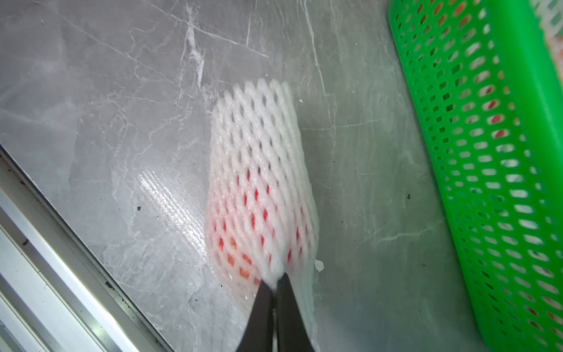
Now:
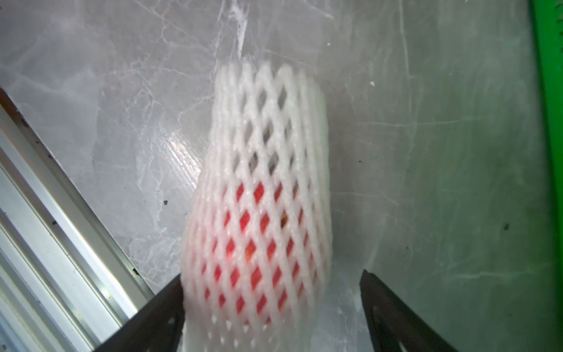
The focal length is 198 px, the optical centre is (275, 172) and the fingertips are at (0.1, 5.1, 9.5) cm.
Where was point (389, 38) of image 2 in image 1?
[309, 69]
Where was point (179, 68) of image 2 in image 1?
[149, 97]
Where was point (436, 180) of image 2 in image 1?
[355, 167]
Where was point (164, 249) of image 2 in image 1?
[137, 251]
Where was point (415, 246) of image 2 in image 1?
[347, 220]
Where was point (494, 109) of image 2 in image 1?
[386, 113]
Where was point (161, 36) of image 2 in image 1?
[134, 73]
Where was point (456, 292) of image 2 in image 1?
[383, 252]
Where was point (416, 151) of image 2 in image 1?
[338, 147]
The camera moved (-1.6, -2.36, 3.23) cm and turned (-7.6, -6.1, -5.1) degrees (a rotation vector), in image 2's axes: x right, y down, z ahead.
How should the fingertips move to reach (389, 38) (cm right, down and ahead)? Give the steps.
Same point in image 1: (309, 69)
Lens distortion: small
Without the rotation = (309, 69) rotated by (7.6, 6.1, 5.1) degrees = (347, 34)
Shift in x = 347 - 389 = -42 px
Pixels from centre = 347 - 275 = 72 px
Depth = (focal length × move right - pixels from centre × move ahead) / shift = (198 × (-1.6) - 72 × 3.23) / (-42) = (-316.8 - 232.56) / (-42) = -549.36 / (-42) = 13.1 cm
Right of the camera ≈ 7.6 cm
Down from the camera ≈ -8.3 cm
Offset = (right, down, depth) - fingertips = (7.6, -8.3, 13.1) - (0.1, 5.1, 9.5) = (7.5, -13.4, 3.6) cm
Is that point where the fingertips would close? no
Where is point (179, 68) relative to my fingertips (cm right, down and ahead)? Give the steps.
Same point in image 1: (149, 97)
Lens distortion: small
Without the rotation = (149, 97) rotated by (7.6, 6.1, 5.1) degrees = (178, 60)
Shift in y = 60 - 68 = -8 px, too small to triangulate
Estimated depth ≈ 13.2 cm
Right of the camera ≈ -6.5 cm
Down from the camera ≈ -6.5 cm
Offset = (right, down, depth) - fingertips = (-6.5, -6.5, 13.2) - (0.1, 5.1, 9.5) = (-6.6, -11.6, 3.7) cm
Is that point where the fingertips would close? no
